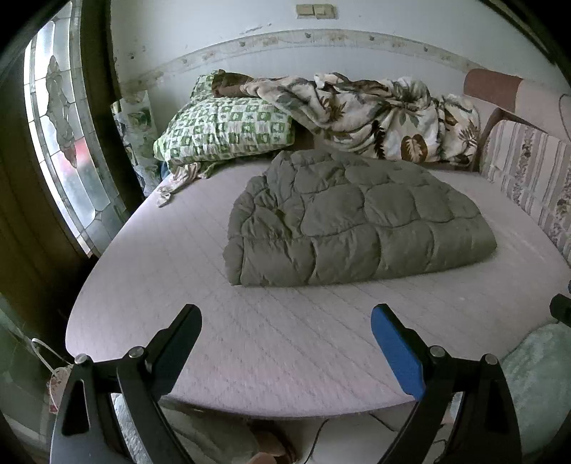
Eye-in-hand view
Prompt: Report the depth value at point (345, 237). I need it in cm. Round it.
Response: 28 cm from the camera.

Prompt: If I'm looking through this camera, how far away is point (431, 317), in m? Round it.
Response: The depth is 0.25 m.

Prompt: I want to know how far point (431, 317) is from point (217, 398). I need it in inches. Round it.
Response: 12 in

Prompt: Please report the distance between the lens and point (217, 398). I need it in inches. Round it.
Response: About 8 in.

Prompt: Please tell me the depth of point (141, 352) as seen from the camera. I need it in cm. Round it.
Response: I'd estimate 6 cm.

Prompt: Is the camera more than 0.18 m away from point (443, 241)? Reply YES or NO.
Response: YES

